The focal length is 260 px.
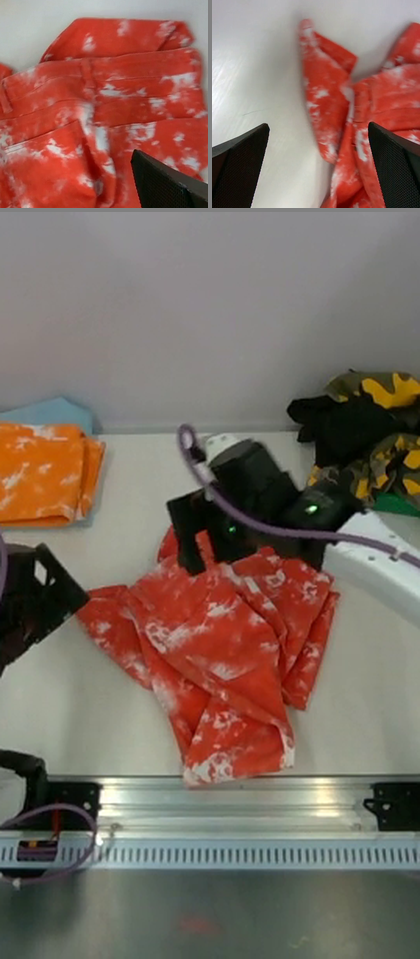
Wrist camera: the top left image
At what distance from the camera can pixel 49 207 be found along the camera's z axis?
36.5cm

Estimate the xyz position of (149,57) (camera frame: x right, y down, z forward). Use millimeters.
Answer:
(70, -72, 428)

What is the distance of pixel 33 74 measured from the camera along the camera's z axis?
415mm

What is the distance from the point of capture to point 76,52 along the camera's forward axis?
456mm

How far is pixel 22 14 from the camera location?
19.36 inches

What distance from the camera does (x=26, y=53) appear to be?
48.0 centimetres

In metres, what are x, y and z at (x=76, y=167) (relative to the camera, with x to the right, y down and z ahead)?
(-0.039, 0.092, 0.366)

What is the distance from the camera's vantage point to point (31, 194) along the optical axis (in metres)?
0.38

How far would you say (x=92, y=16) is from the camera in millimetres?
469

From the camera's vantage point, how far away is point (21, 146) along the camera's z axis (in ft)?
1.32

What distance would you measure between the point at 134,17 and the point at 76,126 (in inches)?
8.61

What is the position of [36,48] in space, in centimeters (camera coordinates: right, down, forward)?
(-12.7, -10.5, 47.8)

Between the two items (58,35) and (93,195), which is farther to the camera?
(58,35)

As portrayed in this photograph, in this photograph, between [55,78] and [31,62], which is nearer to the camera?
[55,78]

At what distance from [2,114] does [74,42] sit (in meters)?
0.18

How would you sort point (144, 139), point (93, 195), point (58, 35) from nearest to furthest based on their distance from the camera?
1. point (93, 195)
2. point (144, 139)
3. point (58, 35)

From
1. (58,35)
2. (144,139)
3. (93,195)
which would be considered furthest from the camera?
(58,35)

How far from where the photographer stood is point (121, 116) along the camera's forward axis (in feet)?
1.31

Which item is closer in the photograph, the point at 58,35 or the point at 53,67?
the point at 53,67

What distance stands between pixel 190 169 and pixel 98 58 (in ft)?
0.72

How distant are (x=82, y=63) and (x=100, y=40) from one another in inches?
2.41

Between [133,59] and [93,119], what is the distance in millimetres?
123

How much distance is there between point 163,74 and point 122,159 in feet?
0.49
